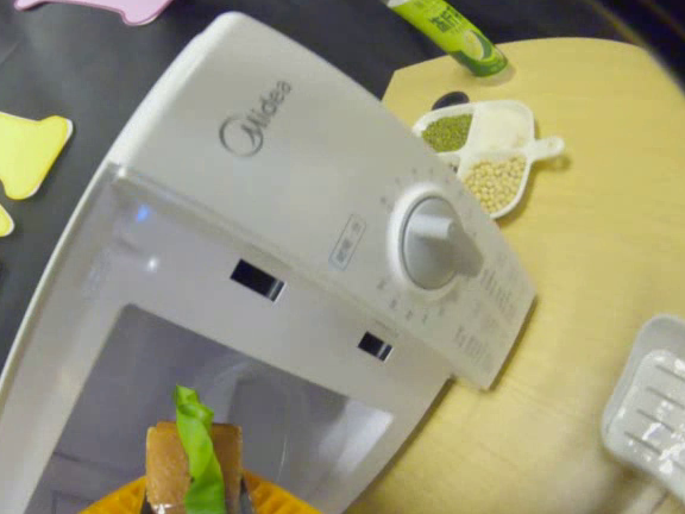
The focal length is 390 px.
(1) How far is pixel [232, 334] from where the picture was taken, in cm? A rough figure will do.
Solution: 14 cm
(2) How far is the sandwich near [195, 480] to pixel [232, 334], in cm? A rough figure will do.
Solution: 7 cm
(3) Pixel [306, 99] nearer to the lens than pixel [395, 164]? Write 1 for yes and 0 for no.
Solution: 1
